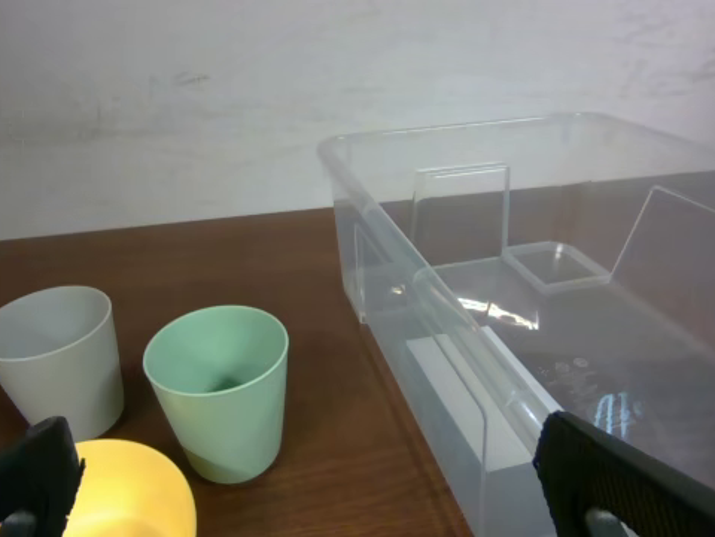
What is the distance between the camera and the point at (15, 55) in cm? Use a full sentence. From the lens, the point at (15, 55) is about 48.3 cm away.
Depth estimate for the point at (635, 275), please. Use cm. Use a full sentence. The distance from the camera to the point at (635, 275) comes out to 44.8 cm.
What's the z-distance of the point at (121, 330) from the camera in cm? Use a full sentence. The z-distance from the camera to the point at (121, 330) is 41.0 cm.
